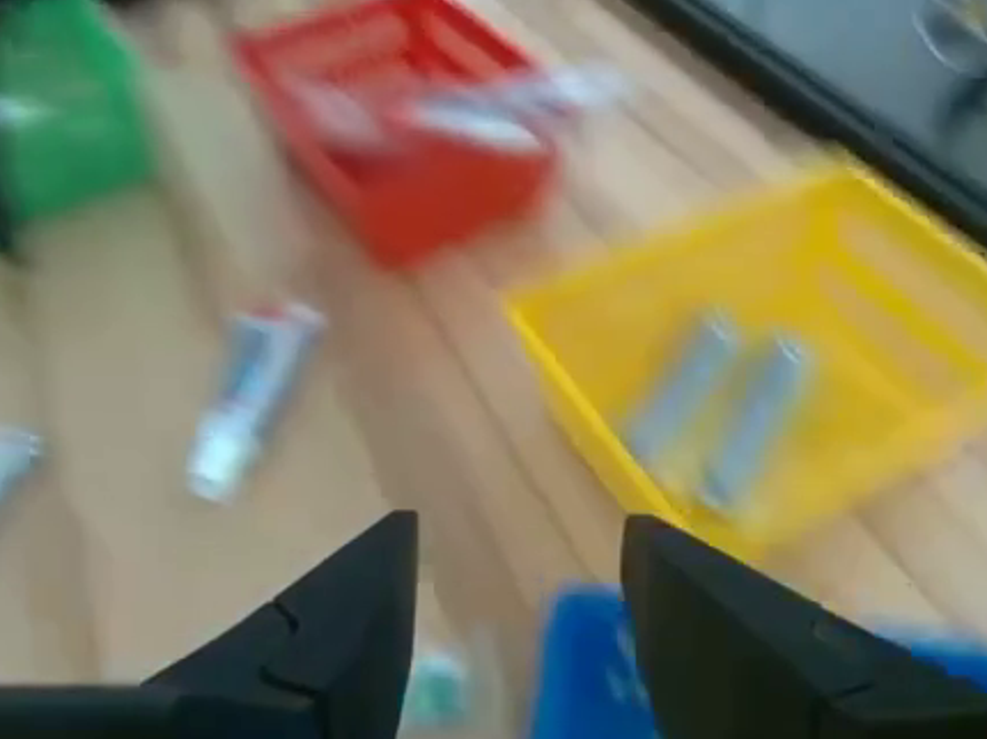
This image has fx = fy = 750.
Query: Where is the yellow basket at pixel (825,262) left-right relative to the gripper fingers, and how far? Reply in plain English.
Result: Taken left-right from the claw, the yellow basket at pixel (825,262) is located 5.3 inches to the right.
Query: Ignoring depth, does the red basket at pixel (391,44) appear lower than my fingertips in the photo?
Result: No.
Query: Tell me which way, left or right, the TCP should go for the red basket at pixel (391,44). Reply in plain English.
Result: Relative to my fingers, the red basket at pixel (391,44) is on my left.
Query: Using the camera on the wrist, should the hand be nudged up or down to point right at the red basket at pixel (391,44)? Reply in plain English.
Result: To aim directly at the red basket at pixel (391,44), the end effector must shift, in its own camera frame, up.
